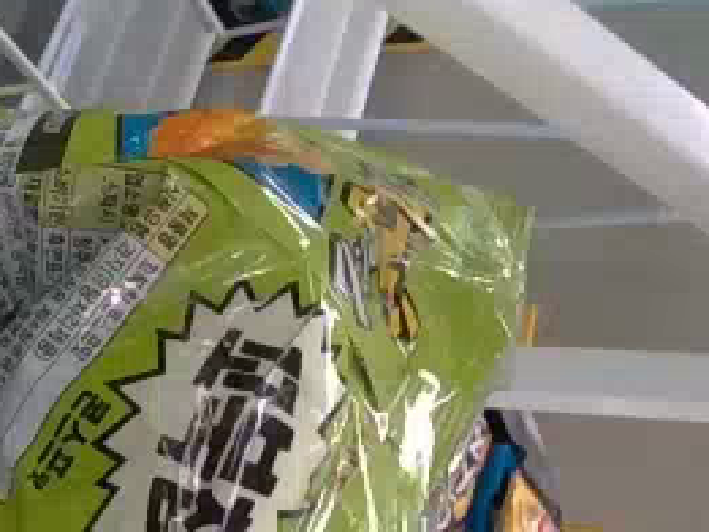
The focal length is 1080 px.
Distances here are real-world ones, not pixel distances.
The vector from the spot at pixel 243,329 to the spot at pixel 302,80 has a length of 5 feet.
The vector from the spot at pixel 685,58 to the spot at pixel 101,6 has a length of 3 feet.
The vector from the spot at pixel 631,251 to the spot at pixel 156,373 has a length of 5 feet.
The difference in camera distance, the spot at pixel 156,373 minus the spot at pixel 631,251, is -5 feet.
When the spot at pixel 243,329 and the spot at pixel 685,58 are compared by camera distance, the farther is the spot at pixel 685,58.
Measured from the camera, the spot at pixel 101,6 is 6 feet away.
